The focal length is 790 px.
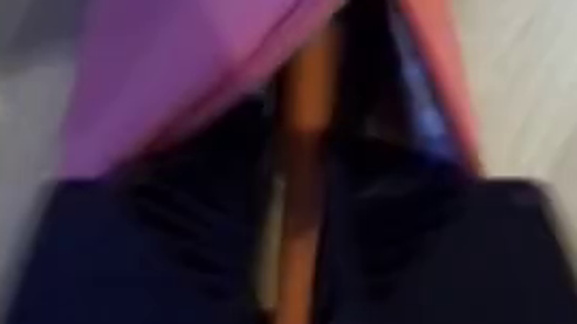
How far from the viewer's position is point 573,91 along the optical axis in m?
0.302

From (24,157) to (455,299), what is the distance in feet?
0.529

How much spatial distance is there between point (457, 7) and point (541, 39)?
1.52 inches

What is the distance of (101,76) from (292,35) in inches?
2.01

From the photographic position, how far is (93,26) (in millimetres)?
197

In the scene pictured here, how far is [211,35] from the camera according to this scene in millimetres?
176

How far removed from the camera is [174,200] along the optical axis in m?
0.169

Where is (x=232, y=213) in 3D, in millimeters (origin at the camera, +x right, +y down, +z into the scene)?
(-12, 10, 166)

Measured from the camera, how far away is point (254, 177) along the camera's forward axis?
176 mm

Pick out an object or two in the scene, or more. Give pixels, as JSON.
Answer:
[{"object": "orange pen", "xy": [299, 187]}]

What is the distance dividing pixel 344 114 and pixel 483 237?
5.2 centimetres

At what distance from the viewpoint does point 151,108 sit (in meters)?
0.184

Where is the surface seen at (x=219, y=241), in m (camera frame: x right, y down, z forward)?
(-0.013, 0.015, 0.157)

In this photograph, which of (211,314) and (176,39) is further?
(176,39)

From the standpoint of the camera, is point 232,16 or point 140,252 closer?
point 140,252

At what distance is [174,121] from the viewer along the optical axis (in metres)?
0.182

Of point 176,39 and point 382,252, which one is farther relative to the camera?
point 176,39

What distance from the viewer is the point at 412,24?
174mm
